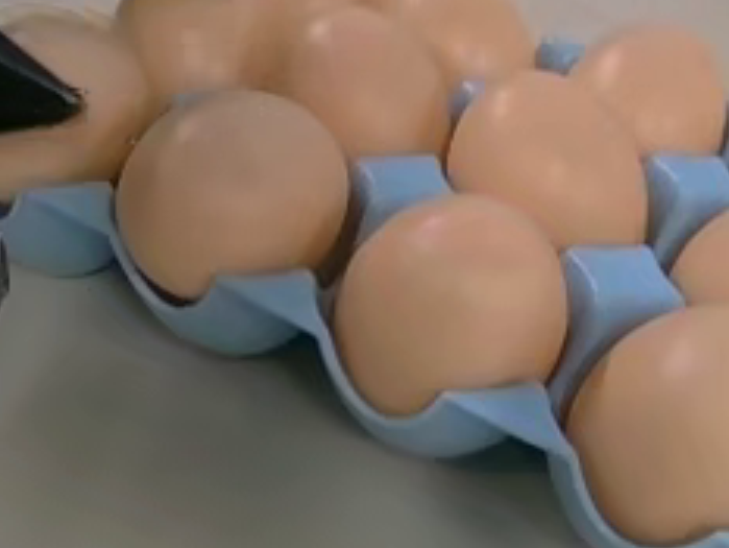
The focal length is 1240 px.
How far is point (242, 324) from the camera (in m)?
0.25
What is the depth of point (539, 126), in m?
0.26
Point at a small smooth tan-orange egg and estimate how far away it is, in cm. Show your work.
Location: (452, 302)
Endpoints: (336, 328), (560, 271)
Size in pixels = sqrt((560 - 336)^2 + (328 - 271)^2) = 231 px
Physical size: about 4.2 cm
Depth = focal length * physical size / size in pixels = 1240 * 4.2 / 231 = 22.5 cm
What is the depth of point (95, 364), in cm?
26.4
